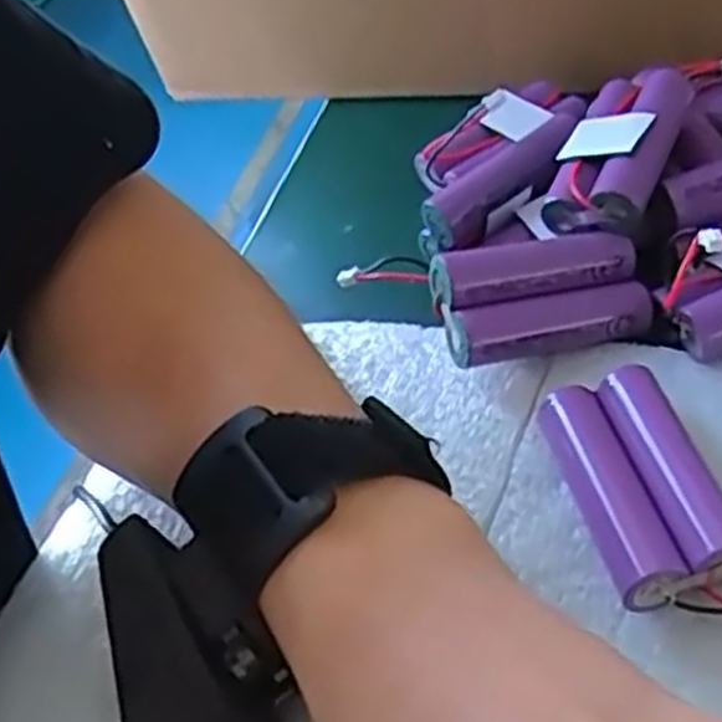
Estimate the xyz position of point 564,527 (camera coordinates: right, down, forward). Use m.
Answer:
(0.056, 0.046, 0.252)

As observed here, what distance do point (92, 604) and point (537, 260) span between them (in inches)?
6.54

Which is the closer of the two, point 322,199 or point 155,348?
point 155,348

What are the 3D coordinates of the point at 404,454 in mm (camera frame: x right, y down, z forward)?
(11, 22, 221)

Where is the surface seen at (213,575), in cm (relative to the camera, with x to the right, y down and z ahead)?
(-3.4, 5.0, 22.5)

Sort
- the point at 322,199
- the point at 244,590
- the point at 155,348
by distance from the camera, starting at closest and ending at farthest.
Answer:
the point at 244,590, the point at 155,348, the point at 322,199

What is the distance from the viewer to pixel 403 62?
0.41 m

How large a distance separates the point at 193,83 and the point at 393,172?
0.12m

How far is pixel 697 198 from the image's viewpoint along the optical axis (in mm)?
292

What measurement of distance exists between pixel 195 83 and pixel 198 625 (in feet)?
0.99

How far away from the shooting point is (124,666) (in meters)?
0.23

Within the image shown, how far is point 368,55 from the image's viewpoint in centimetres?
41.2

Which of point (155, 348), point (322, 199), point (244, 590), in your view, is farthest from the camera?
point (322, 199)

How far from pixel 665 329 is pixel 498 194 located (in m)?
0.08

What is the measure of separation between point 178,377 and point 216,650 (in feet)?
0.23

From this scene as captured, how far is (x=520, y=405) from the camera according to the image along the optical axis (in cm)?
28.3

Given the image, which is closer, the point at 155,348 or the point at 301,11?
the point at 155,348

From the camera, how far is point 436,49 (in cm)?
40.1

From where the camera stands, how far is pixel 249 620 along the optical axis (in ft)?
0.73

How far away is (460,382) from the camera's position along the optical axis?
0.965ft

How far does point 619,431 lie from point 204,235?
146mm

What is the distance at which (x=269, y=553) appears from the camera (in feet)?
0.68
